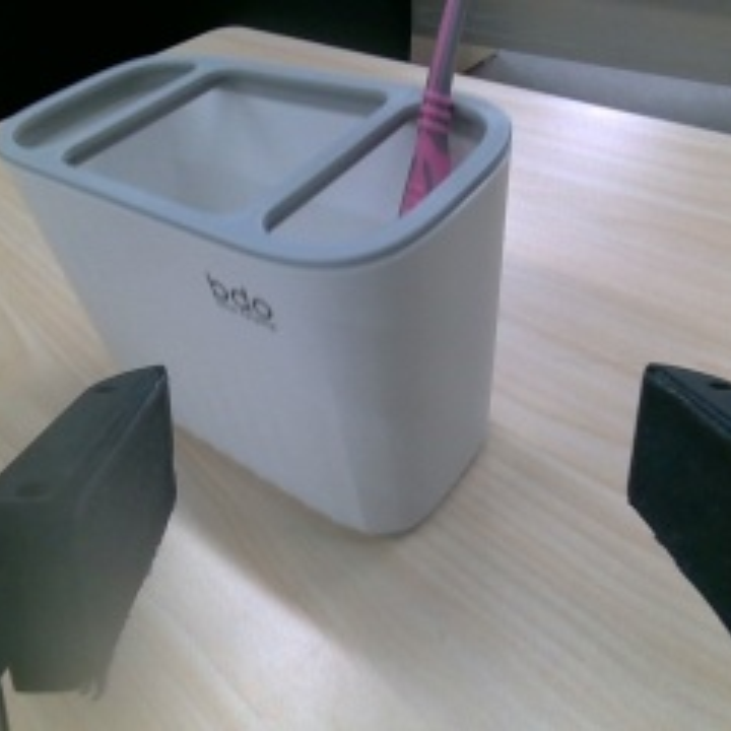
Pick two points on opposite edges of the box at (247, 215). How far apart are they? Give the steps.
Actual size ≈ 12.9 cm
Edges: (224, 453), (262, 65)
Size in the image = √((262 − 224)² + (453 − 65)²) = 390 px
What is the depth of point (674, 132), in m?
0.37
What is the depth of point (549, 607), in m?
0.19
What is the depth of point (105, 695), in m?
0.19
